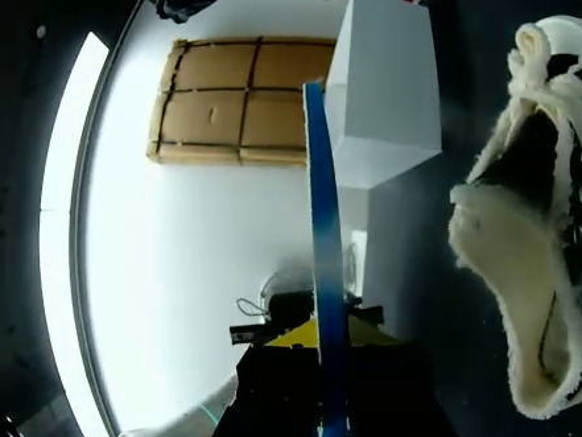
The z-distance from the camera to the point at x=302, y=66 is 1.44 m.
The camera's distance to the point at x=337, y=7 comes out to 1.53 m.
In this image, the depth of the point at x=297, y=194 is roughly 1.55 m.
